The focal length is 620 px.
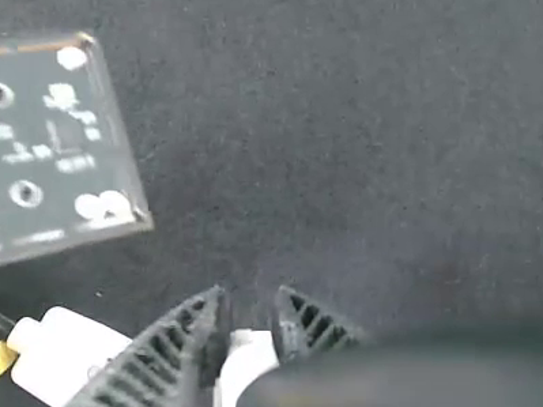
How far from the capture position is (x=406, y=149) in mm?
244

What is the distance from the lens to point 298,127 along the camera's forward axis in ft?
0.802

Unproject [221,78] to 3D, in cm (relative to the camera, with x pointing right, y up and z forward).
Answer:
(-2.0, 5.0, 24.9)

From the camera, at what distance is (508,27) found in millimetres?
261

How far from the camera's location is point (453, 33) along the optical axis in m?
0.259

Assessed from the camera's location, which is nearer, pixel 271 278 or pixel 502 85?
pixel 271 278

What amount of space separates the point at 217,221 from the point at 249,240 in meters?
0.014

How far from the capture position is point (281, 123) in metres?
0.245

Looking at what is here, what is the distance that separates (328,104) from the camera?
248mm

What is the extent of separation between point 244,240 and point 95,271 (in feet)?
0.178

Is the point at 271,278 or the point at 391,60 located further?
the point at 391,60

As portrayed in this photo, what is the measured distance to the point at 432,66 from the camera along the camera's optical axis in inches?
10.02

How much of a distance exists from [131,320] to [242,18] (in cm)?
12.9

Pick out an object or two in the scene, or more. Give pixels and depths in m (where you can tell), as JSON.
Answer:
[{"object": "small white plug", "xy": [229, 399]}, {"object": "block", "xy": [71, 355], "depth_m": 0.202}]

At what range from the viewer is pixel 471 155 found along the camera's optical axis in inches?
9.61

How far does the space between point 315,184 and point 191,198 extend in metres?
0.047

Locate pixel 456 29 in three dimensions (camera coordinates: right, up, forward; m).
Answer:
(0.078, 0.073, 0.260)
